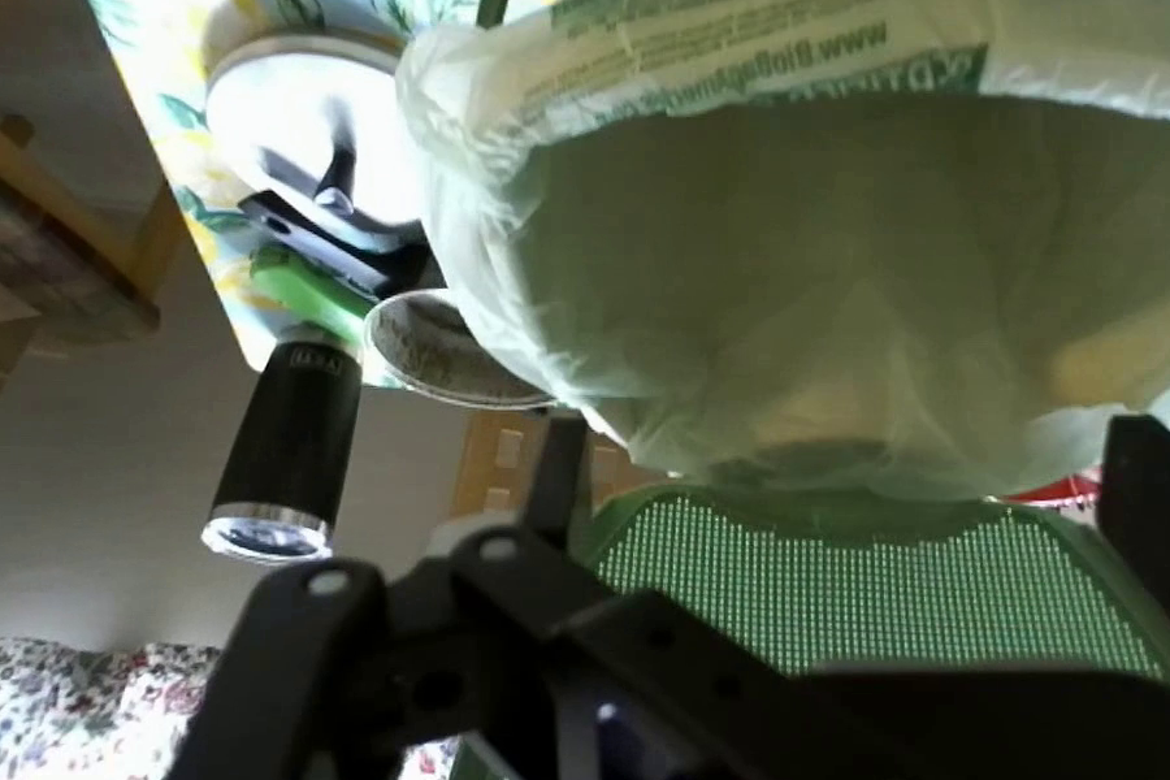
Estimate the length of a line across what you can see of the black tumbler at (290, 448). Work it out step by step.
Real size ≈ 8.1 cm
Edges: (238, 431), (346, 468)
Size in pixels = √((346 − 238)² + (468 − 431)²) = 114 px
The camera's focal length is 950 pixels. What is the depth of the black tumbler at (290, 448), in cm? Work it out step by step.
Depth = focal length × real size / size in pixels = 950 × 8.1 / 114 = 67.5 cm
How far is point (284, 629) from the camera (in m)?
0.100
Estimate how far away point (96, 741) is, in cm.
127.1
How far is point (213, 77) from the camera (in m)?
0.503
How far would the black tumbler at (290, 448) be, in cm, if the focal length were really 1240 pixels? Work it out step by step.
Depth = focal length × real size / size in pixels = 1240 × 8.1 / 114 = 88.1 cm
